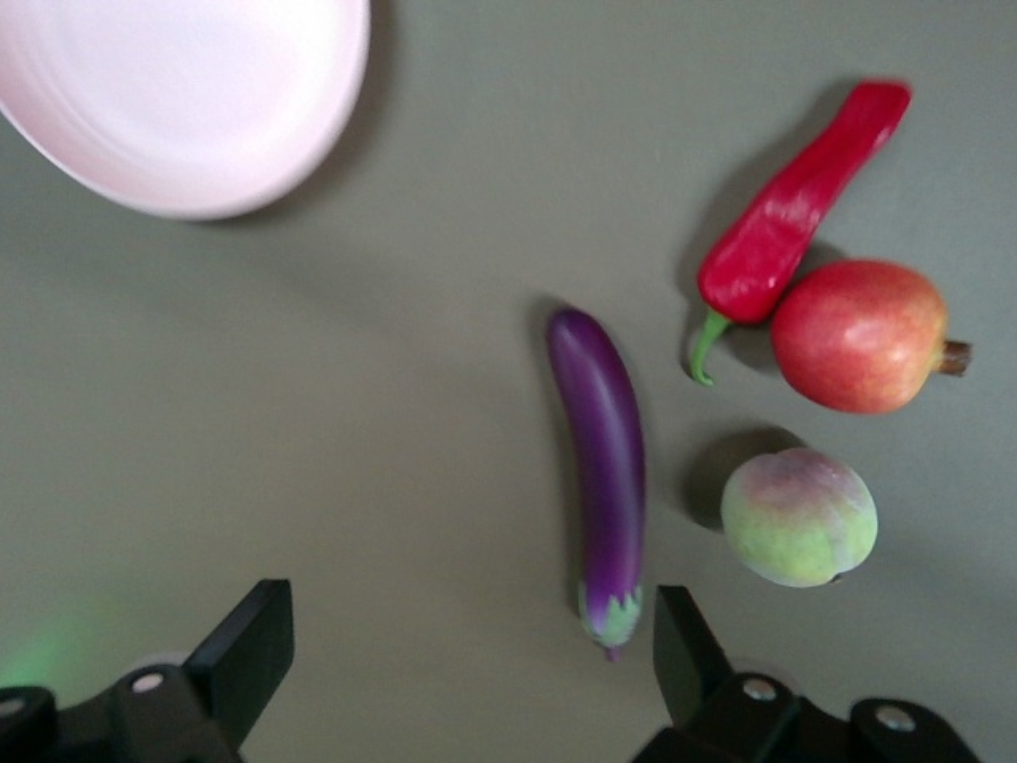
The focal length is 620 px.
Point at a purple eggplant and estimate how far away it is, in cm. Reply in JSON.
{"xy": [601, 461], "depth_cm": 34.7}
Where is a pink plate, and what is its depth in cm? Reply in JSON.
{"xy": [191, 96], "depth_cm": 31.1}
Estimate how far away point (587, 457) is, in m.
0.352
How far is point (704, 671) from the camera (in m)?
0.115
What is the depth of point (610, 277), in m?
0.348
